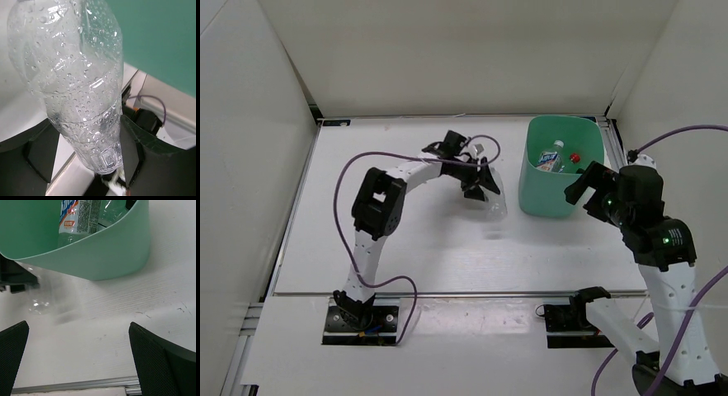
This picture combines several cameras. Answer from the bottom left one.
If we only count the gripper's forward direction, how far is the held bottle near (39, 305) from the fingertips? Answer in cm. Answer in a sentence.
Projected onto the approach axis, the distance from the fingertips to the held bottle near (39, 305) comes to 24.3 centimetres.

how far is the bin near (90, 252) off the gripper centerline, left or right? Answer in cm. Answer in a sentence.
The left-right offset of the bin near (90, 252) with respect to the end effector is 1.2 centimetres to the right.

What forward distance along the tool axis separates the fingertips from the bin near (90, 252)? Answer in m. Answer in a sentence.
Along where the gripper points, the separation between its tips and the bin near (90, 252) is 0.105 metres.

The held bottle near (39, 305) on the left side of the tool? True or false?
true

